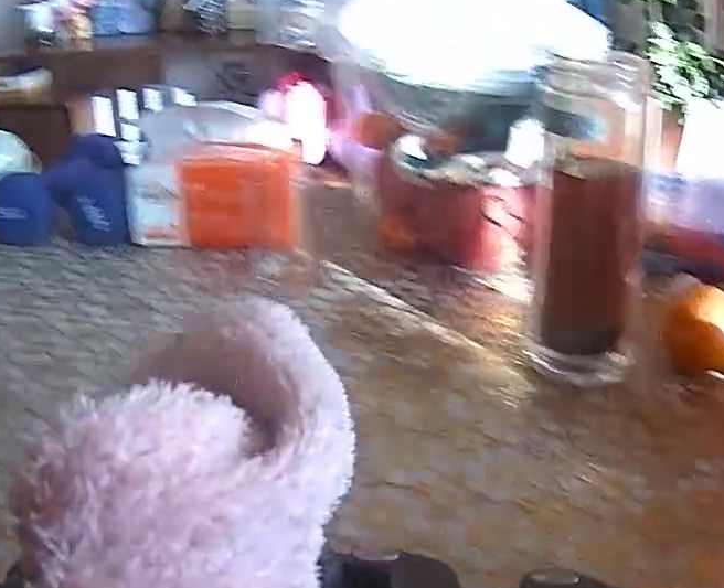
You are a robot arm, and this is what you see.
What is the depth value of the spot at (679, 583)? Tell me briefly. Depth: 303 mm.
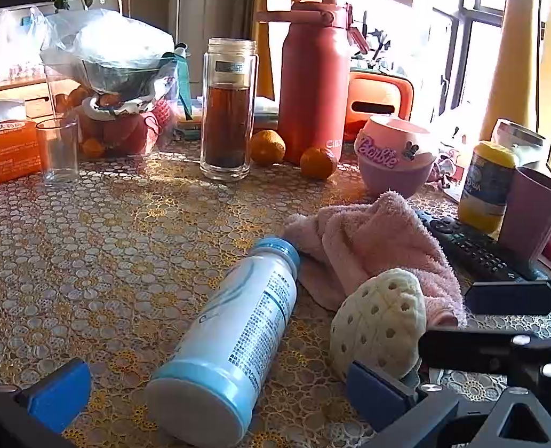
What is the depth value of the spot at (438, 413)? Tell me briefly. Depth: 79 mm.
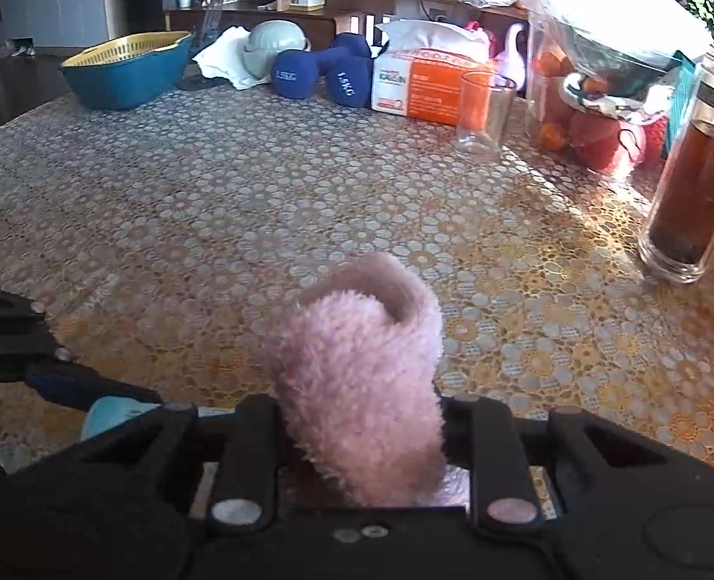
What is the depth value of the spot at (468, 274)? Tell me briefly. Depth: 300 mm.
